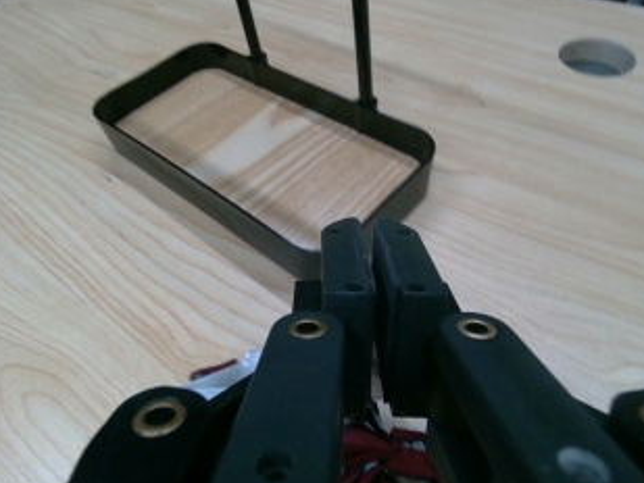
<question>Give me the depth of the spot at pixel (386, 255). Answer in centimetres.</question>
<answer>9.1 centimetres</answer>
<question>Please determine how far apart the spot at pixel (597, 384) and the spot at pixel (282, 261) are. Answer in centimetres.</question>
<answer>14.4 centimetres</answer>
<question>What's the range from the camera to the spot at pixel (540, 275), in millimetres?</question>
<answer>212 millimetres</answer>
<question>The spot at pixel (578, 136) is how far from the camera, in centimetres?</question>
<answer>26.6 centimetres</answer>
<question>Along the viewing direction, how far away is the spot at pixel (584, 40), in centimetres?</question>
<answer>32.9 centimetres</answer>
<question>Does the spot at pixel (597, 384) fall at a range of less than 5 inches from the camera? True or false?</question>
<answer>False</answer>
